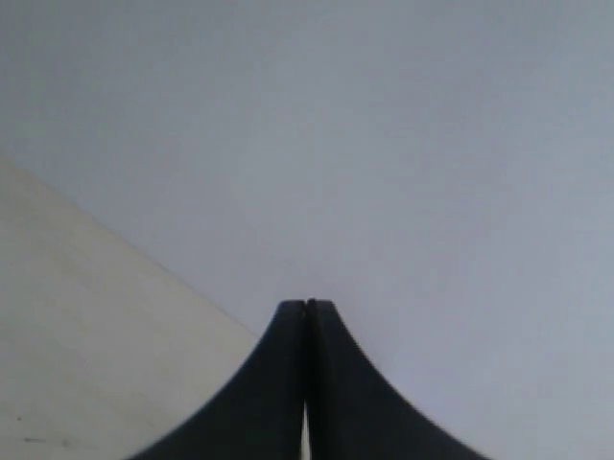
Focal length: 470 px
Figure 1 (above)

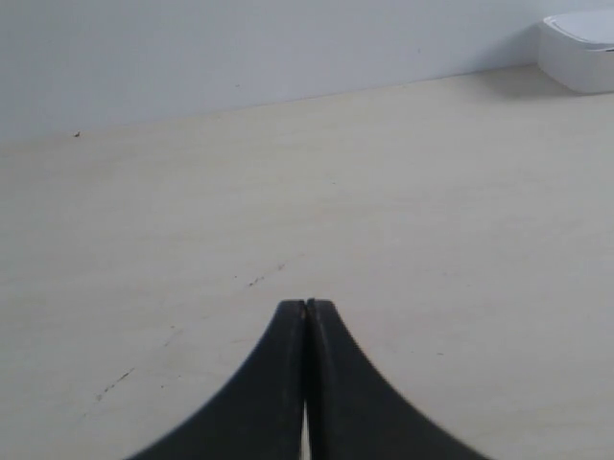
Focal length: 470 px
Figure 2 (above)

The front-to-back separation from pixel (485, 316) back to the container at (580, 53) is 23.2cm.
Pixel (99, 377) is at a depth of 32.6cm.
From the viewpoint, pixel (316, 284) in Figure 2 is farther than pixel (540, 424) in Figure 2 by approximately 10.9cm.
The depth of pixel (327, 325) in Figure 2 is 10.0cm.
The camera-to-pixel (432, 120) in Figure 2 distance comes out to 56.9cm.
